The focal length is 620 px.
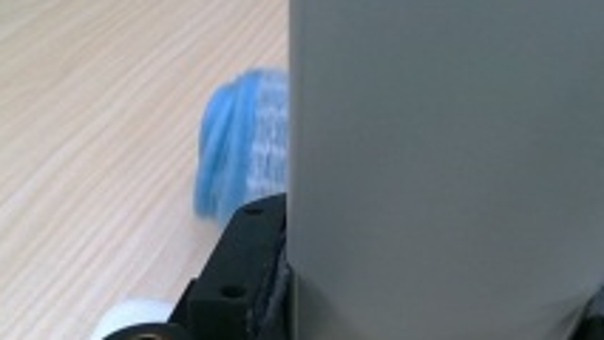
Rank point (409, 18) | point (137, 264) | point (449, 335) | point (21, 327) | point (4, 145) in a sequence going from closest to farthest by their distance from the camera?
point (409, 18) → point (449, 335) → point (21, 327) → point (137, 264) → point (4, 145)

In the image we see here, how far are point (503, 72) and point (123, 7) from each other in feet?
1.571

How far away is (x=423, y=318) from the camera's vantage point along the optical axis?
81 mm

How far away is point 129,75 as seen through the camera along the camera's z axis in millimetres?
433

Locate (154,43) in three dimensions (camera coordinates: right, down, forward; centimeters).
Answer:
(-10.4, -8.9, 46.2)

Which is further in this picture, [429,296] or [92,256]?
[92,256]

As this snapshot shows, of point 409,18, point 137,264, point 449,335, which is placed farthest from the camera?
point 137,264

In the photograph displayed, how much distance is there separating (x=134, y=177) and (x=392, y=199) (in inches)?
12.18

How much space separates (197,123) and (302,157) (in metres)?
0.333

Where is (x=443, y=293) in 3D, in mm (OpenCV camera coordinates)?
(18, 16, 77)

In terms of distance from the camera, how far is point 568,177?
6.5 cm

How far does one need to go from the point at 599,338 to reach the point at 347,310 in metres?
0.034

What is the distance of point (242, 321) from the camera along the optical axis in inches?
2.92

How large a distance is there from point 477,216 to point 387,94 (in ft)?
0.061

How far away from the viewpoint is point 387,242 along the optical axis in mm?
75

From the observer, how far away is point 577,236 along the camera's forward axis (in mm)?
70

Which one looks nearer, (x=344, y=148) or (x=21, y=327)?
(x=344, y=148)

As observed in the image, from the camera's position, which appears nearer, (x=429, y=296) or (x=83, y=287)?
(x=429, y=296)

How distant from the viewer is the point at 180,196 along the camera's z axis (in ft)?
1.150

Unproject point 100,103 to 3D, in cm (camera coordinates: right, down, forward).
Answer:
(-12.7, -4.1, 41.1)

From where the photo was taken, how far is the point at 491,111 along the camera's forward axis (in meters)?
0.062

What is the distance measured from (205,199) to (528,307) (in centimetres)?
26.3

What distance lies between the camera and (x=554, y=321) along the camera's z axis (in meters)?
0.080
